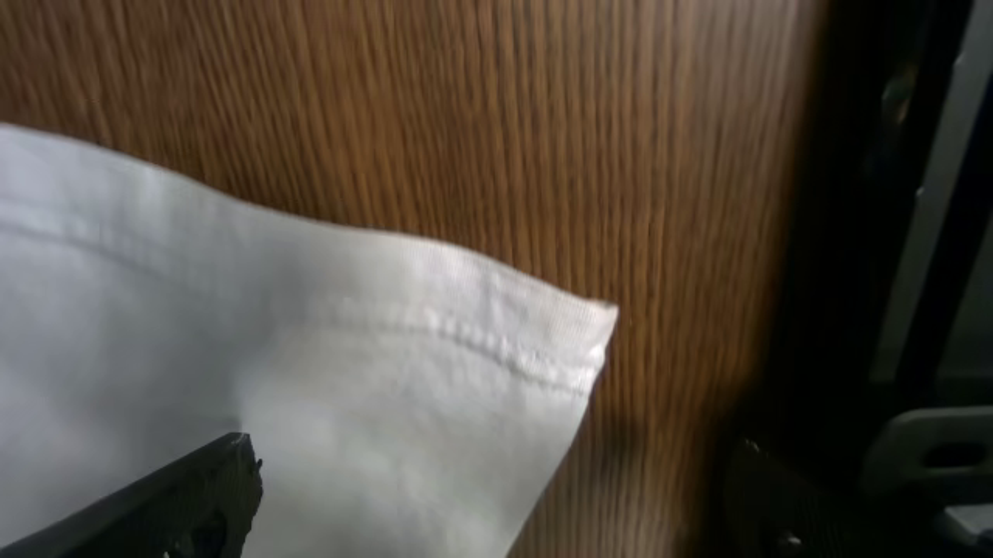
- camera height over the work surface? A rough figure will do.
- about 98mm
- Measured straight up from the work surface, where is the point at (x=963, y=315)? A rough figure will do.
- about 21mm
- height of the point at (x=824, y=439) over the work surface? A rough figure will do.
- about 15mm
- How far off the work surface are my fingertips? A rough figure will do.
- about 23mm
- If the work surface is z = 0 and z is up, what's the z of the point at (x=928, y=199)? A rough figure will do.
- about 17mm
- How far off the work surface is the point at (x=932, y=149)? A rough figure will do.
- about 16mm
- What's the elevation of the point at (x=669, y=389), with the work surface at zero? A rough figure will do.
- about 0mm
